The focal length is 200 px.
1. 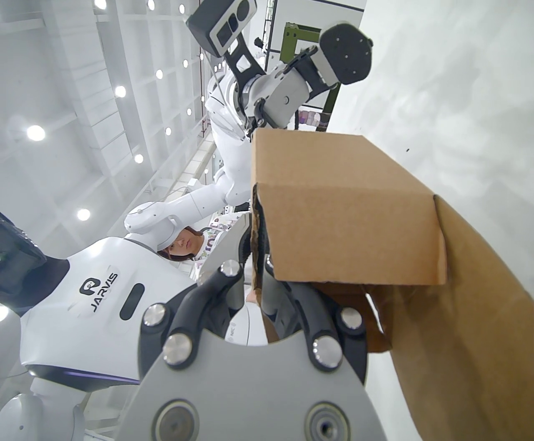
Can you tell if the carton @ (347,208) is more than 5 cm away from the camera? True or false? true
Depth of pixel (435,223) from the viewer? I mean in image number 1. ~7.7 cm
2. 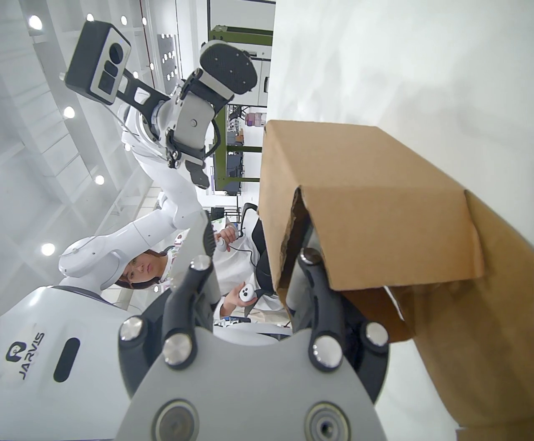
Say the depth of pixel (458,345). ~8.1 cm
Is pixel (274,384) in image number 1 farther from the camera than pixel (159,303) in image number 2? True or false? false
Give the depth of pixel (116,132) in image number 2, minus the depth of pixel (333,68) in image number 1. 452.8 cm
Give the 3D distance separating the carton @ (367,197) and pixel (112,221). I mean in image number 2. ~578.4 cm
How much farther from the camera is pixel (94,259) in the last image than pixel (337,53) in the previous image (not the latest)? 29.2 cm
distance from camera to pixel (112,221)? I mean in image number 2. ~458.1 cm
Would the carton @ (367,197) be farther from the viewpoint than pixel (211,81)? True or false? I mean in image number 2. false
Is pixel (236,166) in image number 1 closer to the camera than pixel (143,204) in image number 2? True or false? true
